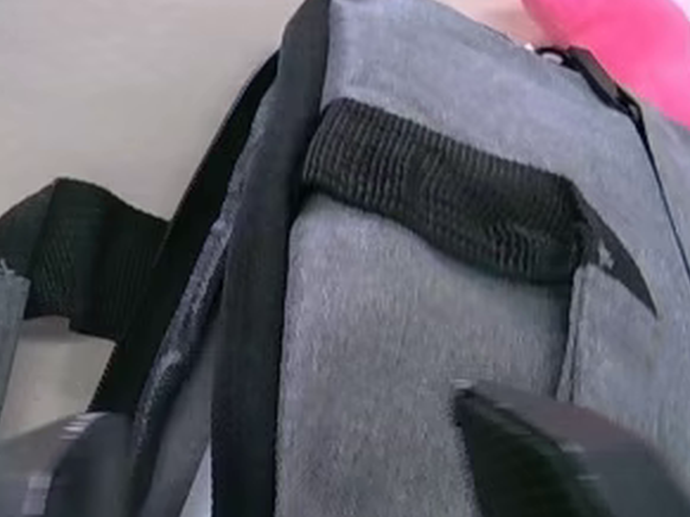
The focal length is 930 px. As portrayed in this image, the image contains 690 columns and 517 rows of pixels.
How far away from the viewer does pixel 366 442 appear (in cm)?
13.2

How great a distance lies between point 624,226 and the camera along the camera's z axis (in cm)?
20.8

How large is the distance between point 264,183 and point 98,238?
1.96 inches

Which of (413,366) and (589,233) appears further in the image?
(589,233)

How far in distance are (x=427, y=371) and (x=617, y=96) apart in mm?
144

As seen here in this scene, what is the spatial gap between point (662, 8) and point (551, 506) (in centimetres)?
26.4

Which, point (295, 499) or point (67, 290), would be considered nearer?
point (295, 499)

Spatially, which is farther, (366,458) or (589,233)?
(589,233)

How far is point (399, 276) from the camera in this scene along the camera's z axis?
0.157 meters

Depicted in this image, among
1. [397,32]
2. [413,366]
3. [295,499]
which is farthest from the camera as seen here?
[397,32]

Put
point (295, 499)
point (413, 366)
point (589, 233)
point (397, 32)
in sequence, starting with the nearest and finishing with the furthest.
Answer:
point (295, 499), point (413, 366), point (589, 233), point (397, 32)

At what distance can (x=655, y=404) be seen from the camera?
0.557ft

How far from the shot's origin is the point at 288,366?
136mm

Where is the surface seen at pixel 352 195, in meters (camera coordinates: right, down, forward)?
(0.001, -0.010, 0.163)

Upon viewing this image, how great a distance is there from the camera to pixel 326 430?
0.426ft

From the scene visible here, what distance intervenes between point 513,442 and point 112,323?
120 millimetres

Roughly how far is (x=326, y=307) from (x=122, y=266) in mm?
68

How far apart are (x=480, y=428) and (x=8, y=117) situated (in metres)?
0.157

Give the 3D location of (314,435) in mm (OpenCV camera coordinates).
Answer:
(-4, 24, 128)

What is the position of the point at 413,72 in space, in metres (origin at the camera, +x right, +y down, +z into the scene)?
(0.014, -0.040, 0.214)

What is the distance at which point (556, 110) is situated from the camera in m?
0.242

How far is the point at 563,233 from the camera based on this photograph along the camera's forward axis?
176mm

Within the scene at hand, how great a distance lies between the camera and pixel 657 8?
0.312 m
